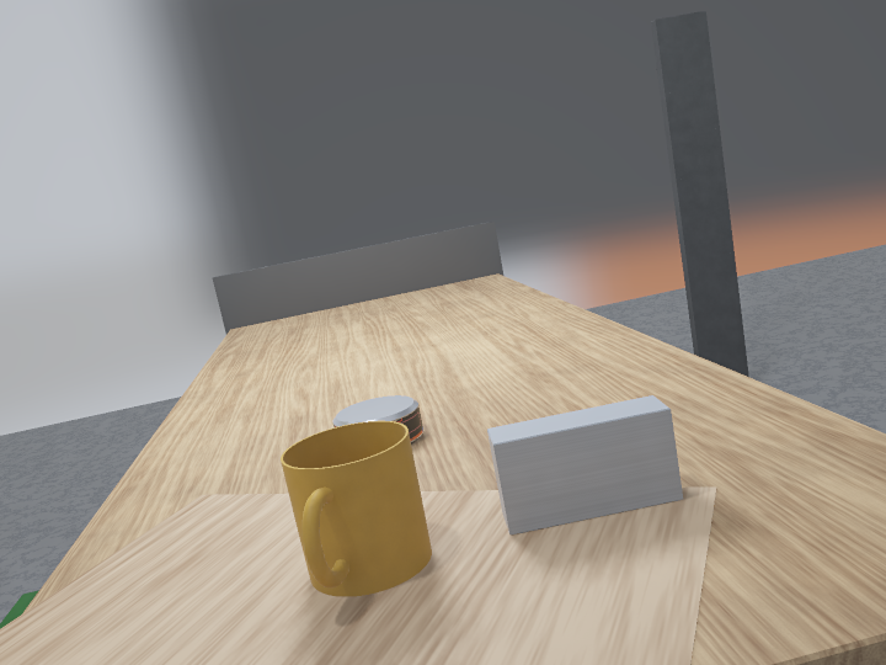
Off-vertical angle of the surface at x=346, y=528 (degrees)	0
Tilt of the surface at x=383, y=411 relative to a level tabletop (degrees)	1
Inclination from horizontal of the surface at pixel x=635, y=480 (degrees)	90
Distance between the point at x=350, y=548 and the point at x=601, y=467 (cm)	17.1
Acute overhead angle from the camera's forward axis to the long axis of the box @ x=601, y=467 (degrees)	88
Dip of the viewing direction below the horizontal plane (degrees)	11
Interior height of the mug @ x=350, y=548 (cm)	7.8
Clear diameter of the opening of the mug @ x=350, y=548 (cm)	8.0
